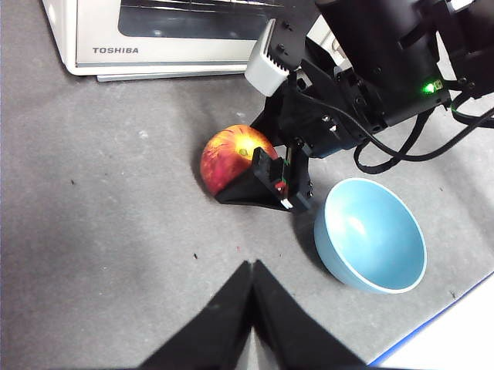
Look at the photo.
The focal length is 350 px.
**Question:** If the apple stays put, which way does the empty bowl located at <370, 235> go to reach it, right or left? Format: JSON
**Answer:** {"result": "left"}

**Question:** If the gripper fingers can only open to 20 cm, is the empty bowl located at <370, 235> narrow enough to fit between them? Format: JSON
**Answer:** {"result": true}

**Question:** Tell me whether the apple needs to go down or up in the image to reach the empty bowl located at <370, 235>. Format: JSON
**Answer:** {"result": "down"}

